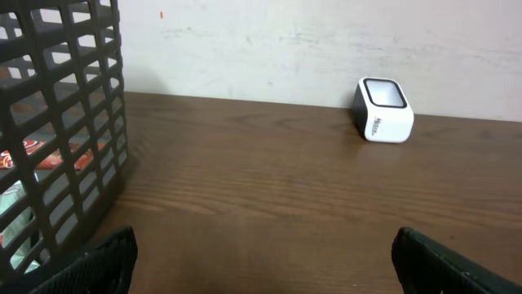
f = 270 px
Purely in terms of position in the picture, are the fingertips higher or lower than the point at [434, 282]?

Higher

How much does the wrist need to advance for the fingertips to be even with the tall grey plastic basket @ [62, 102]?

Approximately 0.11 m

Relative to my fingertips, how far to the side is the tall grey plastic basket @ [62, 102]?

Left by 0.14 m

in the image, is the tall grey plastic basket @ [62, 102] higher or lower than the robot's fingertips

Higher

